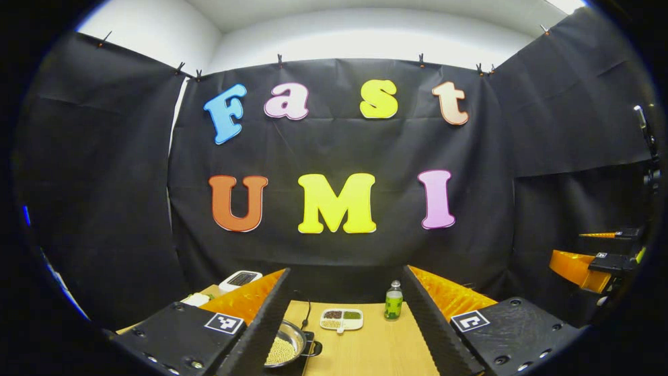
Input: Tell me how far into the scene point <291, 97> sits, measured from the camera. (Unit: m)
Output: The camera is 0.943 meters from point <291, 97>.
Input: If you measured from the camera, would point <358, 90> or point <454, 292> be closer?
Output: Point <454, 292> is nearer the lens.
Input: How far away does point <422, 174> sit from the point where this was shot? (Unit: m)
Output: 0.882 meters from the camera.
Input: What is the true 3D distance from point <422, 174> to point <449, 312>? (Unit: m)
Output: Straight line: 0.883 meters.
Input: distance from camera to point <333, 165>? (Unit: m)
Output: Depth: 0.919 meters.
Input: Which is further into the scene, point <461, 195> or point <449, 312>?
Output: Point <461, 195> is further away.
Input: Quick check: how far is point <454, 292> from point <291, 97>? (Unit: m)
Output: Roughly 1.054 meters.
